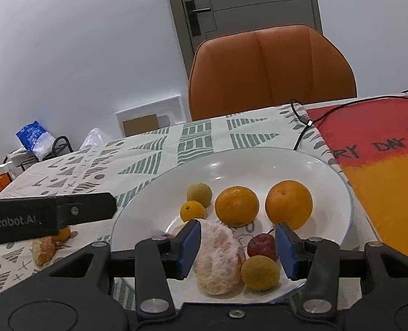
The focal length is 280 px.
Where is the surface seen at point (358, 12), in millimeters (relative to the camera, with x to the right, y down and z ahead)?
(681, -706, 972)

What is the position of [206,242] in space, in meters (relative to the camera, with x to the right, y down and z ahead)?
(0.001, 0.063, 0.221)

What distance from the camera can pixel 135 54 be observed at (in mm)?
1631

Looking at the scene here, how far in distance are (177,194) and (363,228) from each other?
19.1 cm

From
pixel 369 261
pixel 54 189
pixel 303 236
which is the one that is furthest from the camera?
pixel 54 189

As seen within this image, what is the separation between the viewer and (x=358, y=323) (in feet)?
0.15

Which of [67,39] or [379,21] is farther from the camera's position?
[67,39]

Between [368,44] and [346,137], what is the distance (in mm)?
948

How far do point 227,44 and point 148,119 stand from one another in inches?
43.82

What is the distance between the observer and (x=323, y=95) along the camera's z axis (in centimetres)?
72.6

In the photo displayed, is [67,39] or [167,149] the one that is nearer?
[167,149]

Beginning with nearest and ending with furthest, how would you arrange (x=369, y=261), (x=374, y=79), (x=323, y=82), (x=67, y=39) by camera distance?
1. (x=369, y=261)
2. (x=323, y=82)
3. (x=374, y=79)
4. (x=67, y=39)

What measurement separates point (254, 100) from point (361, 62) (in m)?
0.76

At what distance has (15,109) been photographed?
182.5 cm

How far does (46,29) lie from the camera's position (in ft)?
5.07

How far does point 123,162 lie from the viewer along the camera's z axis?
46.0cm

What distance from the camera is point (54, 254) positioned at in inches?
11.20

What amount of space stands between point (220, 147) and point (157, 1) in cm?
146.7

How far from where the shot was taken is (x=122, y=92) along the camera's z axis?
1748 mm

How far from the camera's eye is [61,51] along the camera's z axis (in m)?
1.62

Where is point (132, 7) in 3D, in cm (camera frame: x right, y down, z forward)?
(-47.3, -97.6, 148.9)

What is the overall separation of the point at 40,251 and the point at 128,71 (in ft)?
5.26

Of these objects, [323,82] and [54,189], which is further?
[323,82]
